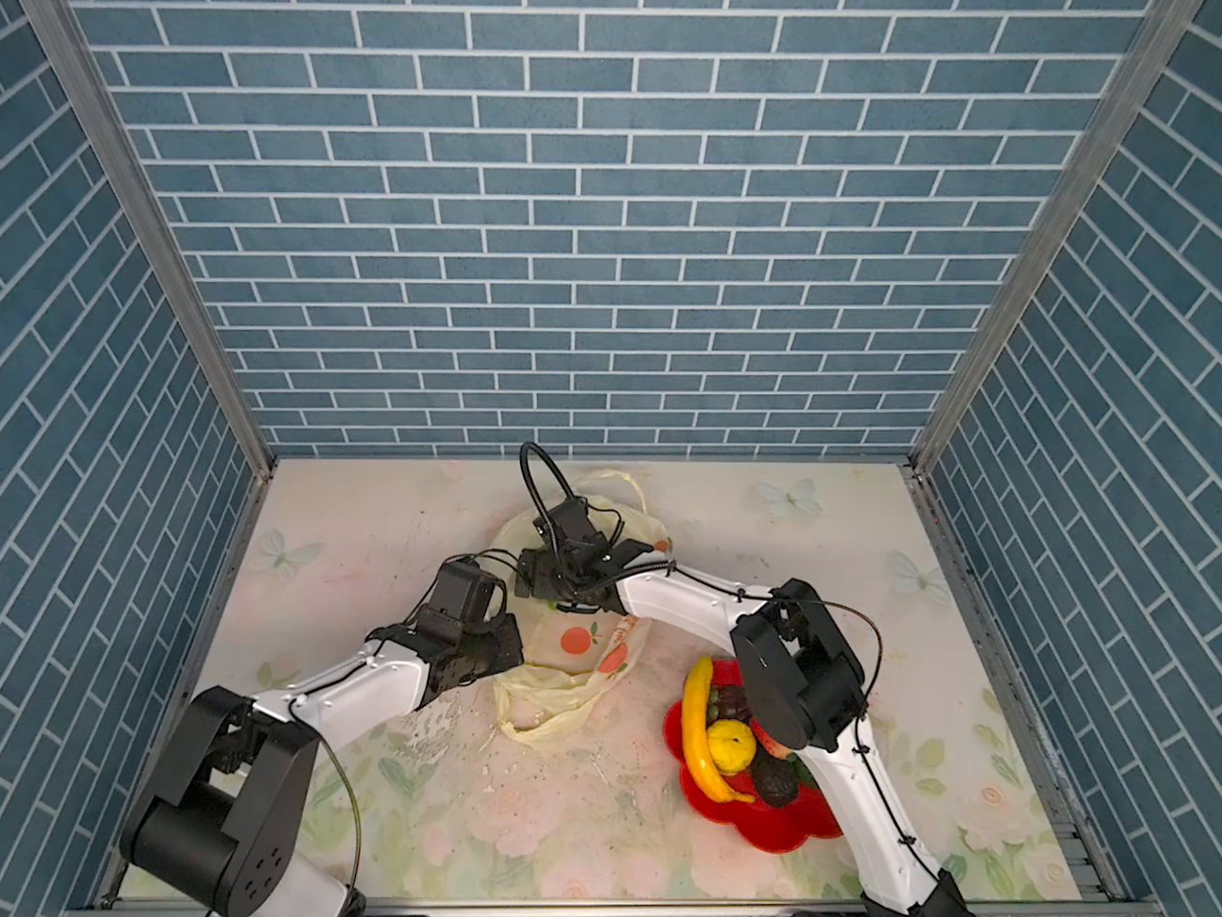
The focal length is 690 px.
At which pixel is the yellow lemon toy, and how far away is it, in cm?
(732, 745), 84.4 cm
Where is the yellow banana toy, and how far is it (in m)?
(695, 696), 0.872 m
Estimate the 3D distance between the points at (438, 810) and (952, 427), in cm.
102.9
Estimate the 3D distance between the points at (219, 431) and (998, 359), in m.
1.24
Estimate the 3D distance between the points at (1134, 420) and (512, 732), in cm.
82.8
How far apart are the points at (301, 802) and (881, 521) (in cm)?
102.3
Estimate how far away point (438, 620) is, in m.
0.73
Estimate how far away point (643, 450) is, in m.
1.27
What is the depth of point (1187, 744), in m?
0.74
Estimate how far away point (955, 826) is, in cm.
84.4
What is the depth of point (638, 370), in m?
1.12
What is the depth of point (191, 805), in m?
0.47
